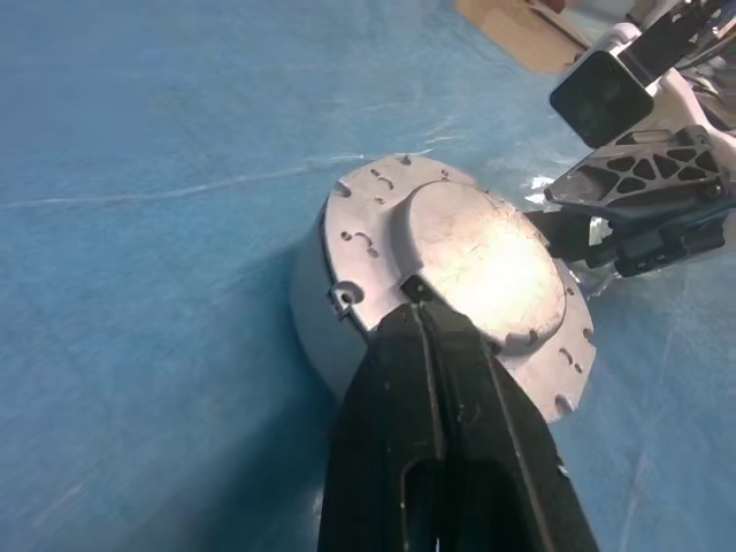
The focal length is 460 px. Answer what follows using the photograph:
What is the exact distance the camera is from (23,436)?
0.308 feet

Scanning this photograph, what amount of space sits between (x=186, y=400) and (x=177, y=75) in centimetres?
15.4

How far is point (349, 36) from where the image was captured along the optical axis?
31.5 cm

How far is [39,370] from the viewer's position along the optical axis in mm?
103

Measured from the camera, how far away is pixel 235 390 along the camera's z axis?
0.12 m

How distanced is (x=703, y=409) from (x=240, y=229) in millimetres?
217

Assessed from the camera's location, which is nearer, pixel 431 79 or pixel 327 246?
pixel 327 246

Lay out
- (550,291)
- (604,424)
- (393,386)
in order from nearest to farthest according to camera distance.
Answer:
(393,386)
(550,291)
(604,424)

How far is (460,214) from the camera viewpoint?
13.2cm

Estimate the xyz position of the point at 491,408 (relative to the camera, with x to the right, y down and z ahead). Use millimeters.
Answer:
(17, 19, 64)

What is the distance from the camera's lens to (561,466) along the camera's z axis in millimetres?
61

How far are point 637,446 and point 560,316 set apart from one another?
84mm

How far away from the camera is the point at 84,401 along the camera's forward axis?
0.10 m

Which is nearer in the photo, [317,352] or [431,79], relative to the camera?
[317,352]

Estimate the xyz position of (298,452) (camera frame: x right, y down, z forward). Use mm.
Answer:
(-18, 45, 116)

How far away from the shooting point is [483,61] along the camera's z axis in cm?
41.5

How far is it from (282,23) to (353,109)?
0.09 m

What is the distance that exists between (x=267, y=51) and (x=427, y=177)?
0.16 metres

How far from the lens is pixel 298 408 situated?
0.12 metres

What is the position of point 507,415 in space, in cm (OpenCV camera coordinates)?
(1.9, 2.0, 6.4)

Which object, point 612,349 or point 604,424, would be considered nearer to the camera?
point 604,424

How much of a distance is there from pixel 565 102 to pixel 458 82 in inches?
5.40

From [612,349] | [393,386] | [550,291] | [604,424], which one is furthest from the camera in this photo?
[612,349]
